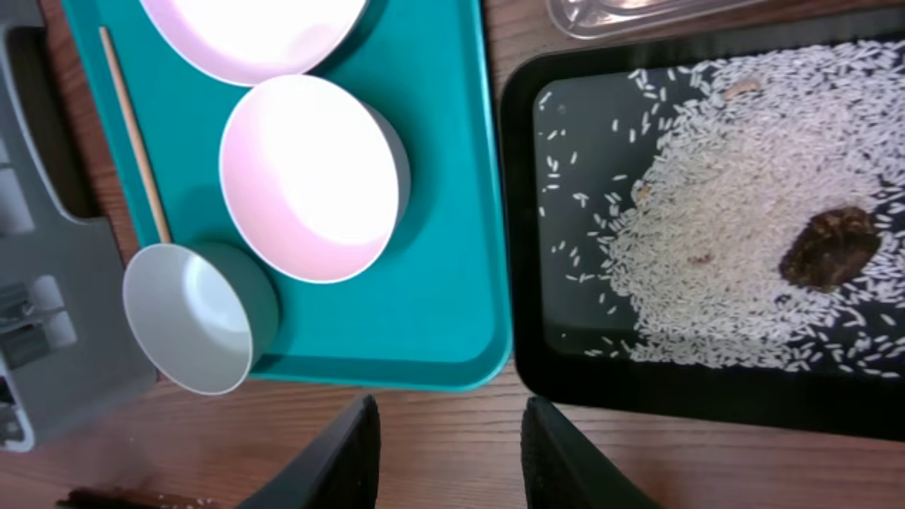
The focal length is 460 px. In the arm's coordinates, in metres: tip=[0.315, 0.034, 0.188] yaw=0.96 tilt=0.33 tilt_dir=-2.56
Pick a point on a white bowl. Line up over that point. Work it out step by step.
White bowl: pixel (316, 181)
Spot straight below the gripper: (552, 217)
Offset right in the image ≈ -0.155 m
Offset up in the image ≈ 0.014 m
Image right, in the arm's axes = (cos(yaw), sin(yaw)) = (cos(0.96), sin(0.96)) = (0.574, 0.819)
Image up, in the arm's axes = (-sin(yaw), cos(yaw)) = (-0.819, 0.574)
Move = offset right × image right + offset up × image up = -0.155 × (0.574, 0.819) + 0.014 × (-0.819, 0.574) = (-0.100, -0.119) m
Goal = tip + move = (0.315, 0.034) + (-0.100, -0.119) = (0.215, -0.085) m
Length of the move = √((-0.100)² + (-0.119)²) = 0.155 m
Lined up to begin with (within 0.02 m)? 0.155 ≥ 0.02, so no
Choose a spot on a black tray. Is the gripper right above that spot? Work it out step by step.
Black tray: pixel (818, 402)
Spot straight below the gripper: (552, 217)
Offset right in the image ≈ 0.145 m
Offset up in the image ≈ -0.083 m
Image right, in the arm's axes = (cos(yaw), sin(yaw)) = (cos(0.96), sin(0.96)) = (0.574, 0.819)
Image up, in the arm's axes = (-sin(yaw), cos(yaw)) = (-0.819, 0.574)
Move = offset right × image right + offset up × image up = 0.145 × (0.574, 0.819) + (-0.083) × (-0.819, 0.574) = (0.151, 0.071) m
Goal = tip + move = (0.315, 0.034) + (0.151, 0.071) = (0.466, 0.105) m
Length of the move = √(0.151² + 0.071²) = 0.167 m
Lined up (within 0.02 m)? 0.167 ≥ 0.02, so no
